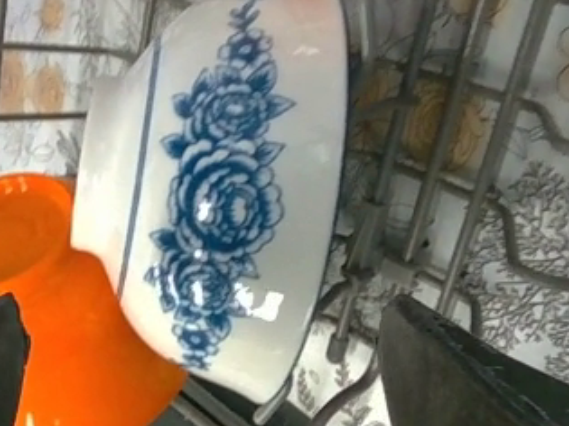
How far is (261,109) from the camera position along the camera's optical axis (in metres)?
0.171

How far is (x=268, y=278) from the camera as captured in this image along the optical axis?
17.2 centimetres

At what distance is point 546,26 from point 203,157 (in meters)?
0.104

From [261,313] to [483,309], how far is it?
0.283 ft

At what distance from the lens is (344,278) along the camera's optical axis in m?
0.264

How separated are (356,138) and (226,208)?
3.85 inches

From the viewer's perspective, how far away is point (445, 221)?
240 millimetres

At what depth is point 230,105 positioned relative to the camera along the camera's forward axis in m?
0.172

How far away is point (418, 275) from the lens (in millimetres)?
244

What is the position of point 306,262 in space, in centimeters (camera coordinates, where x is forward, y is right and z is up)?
(17.0, 0.4, -1.1)

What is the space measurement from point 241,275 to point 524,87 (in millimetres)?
100

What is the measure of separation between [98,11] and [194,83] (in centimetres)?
18.8

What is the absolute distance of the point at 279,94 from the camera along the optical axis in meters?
0.172

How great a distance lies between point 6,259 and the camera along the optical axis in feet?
0.789

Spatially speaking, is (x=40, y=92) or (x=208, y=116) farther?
(x=40, y=92)

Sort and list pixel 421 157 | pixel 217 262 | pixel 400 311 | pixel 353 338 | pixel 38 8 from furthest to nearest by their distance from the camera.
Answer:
1. pixel 38 8
2. pixel 353 338
3. pixel 421 157
4. pixel 217 262
5. pixel 400 311

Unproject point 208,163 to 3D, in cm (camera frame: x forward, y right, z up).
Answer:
(17.1, -1.7, 1.1)

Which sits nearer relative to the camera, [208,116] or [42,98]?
[208,116]

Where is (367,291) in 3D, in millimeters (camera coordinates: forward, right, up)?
(262, 27, -26)

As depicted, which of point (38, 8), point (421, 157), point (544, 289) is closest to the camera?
point (544, 289)

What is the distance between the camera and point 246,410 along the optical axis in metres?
0.307
